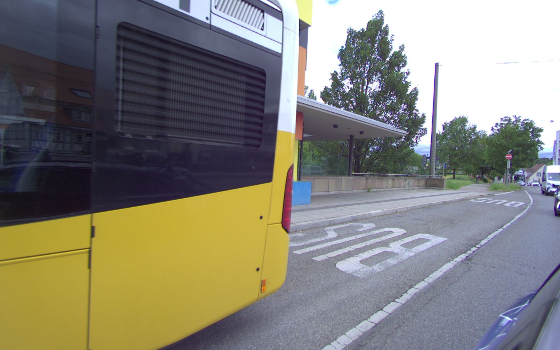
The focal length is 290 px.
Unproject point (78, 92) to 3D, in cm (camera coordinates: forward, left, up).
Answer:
(152, 104, 40)

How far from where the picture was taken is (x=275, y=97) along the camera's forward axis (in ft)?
8.05

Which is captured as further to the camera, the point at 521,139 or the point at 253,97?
the point at 521,139

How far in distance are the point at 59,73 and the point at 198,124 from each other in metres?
0.82

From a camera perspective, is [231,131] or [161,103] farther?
[231,131]

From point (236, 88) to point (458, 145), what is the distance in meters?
65.9

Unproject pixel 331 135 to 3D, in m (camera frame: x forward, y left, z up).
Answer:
(17.44, -3.32, 2.11)

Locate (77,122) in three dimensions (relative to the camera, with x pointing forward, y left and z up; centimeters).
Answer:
(148, 102, 24)

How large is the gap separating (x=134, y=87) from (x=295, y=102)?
4.45 feet

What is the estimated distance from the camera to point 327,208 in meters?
9.13

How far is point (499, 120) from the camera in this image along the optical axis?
125ft

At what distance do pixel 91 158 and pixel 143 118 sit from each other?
1.35 feet

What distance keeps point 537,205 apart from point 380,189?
7839 mm

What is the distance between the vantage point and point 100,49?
1.56 meters

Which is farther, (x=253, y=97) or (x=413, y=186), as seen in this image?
(x=413, y=186)

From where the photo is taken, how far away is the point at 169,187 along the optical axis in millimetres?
1808

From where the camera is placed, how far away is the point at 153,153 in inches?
69.4

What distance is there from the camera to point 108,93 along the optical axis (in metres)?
1.72

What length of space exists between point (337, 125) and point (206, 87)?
11.4 metres

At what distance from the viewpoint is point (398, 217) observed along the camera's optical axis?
9.19 m

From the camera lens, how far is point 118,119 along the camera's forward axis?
5.26ft

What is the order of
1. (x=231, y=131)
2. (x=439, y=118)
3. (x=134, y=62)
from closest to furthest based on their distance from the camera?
(x=134, y=62), (x=231, y=131), (x=439, y=118)

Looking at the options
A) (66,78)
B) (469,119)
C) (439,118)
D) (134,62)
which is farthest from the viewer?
(469,119)
